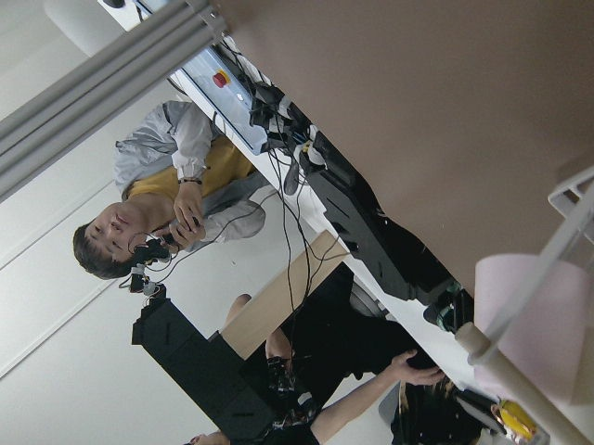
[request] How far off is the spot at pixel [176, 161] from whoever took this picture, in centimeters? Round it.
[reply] 140cm
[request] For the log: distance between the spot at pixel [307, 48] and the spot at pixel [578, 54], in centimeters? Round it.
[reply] 28cm
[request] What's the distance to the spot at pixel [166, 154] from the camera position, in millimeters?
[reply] 1441mm
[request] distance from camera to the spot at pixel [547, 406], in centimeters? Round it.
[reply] 23cm
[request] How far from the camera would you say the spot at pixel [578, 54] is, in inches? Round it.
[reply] 10in
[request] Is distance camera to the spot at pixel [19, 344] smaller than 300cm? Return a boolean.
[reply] true
